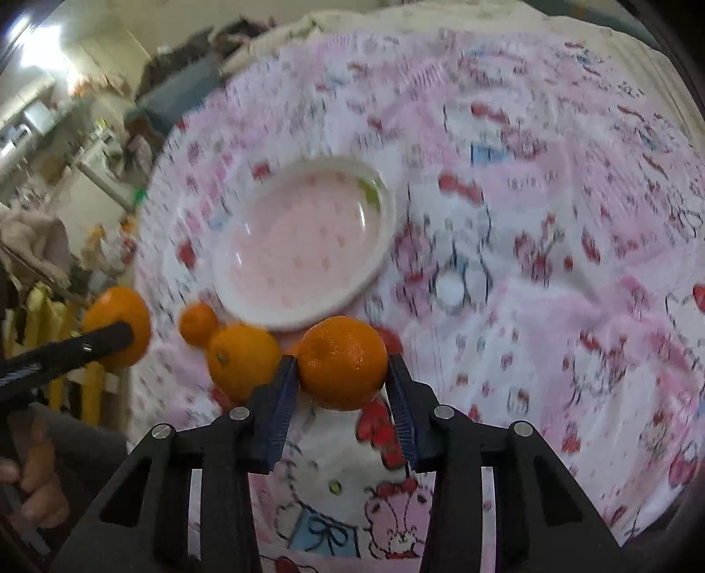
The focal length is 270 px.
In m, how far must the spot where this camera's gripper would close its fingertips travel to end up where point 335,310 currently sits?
0.077

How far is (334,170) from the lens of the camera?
0.281 m

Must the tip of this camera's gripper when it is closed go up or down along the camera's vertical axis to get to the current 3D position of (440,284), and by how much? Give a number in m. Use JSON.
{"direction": "up", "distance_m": 0.043}

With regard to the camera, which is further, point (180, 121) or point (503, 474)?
point (180, 121)

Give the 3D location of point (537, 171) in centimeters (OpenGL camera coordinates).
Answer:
(19.4, 12.1, -19.8)

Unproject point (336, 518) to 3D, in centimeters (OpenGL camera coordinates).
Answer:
(-0.3, -14.5, -13.1)

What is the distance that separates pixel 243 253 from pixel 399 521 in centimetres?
29.1

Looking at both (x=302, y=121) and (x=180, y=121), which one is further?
(x=180, y=121)

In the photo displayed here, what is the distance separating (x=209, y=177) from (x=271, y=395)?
0.415 m

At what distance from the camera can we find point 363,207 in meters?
0.260

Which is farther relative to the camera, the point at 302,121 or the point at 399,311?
the point at 302,121

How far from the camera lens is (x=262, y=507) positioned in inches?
5.78

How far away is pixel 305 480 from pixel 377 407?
7.3 centimetres

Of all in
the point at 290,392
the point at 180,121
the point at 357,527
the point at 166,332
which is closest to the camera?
the point at 290,392

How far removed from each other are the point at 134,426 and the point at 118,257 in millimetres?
1793

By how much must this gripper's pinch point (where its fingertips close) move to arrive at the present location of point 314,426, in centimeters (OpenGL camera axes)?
(-2.1, -6.2, -5.5)

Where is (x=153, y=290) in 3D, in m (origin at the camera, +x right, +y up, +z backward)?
(-0.254, 0.004, -0.303)

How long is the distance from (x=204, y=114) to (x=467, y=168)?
50.6 cm

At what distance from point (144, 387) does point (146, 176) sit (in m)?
0.720

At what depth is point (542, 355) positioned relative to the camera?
144 mm

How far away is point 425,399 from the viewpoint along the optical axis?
85 mm

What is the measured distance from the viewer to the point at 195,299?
0.917 ft

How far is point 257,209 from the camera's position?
0.302 meters

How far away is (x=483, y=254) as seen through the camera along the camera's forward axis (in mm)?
195

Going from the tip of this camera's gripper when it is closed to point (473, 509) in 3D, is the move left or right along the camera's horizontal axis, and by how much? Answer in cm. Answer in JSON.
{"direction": "right", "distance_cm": 2.8}

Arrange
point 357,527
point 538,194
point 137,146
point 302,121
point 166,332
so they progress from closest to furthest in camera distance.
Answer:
point 357,527, point 538,194, point 166,332, point 302,121, point 137,146

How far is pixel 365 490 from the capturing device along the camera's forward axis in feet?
0.450
